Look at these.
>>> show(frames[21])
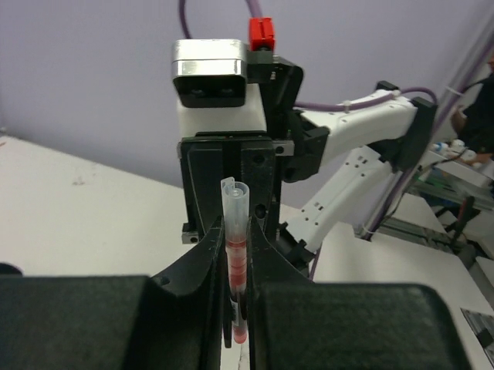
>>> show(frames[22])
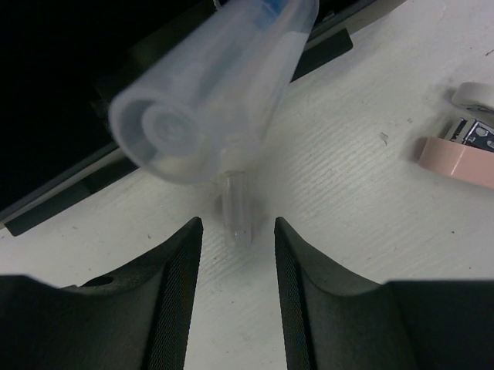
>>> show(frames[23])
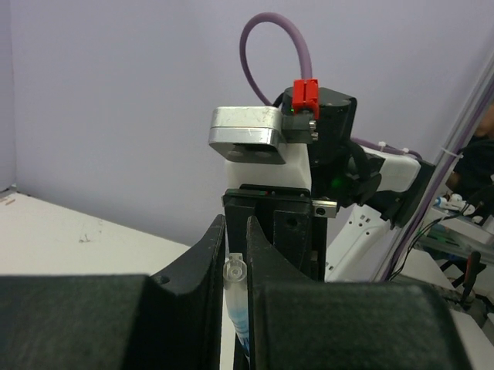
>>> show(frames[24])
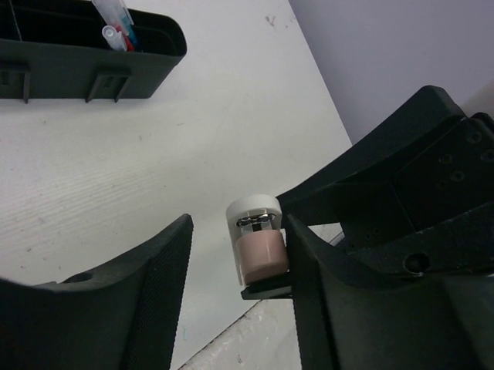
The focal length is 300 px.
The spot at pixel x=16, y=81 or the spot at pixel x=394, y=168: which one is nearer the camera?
the spot at pixel x=394, y=168
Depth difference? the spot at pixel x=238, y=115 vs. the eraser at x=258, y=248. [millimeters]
351 mm
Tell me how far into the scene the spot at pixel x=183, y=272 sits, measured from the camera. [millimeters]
134 mm
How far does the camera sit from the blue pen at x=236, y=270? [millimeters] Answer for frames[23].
123 mm
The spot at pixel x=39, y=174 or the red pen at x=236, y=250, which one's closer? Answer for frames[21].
the red pen at x=236, y=250
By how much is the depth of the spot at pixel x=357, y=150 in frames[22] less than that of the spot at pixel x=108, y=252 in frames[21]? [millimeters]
415 mm
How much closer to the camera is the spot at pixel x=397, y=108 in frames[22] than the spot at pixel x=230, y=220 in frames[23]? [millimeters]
45 mm
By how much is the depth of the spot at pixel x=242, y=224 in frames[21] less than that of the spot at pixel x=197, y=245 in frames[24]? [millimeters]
256 mm
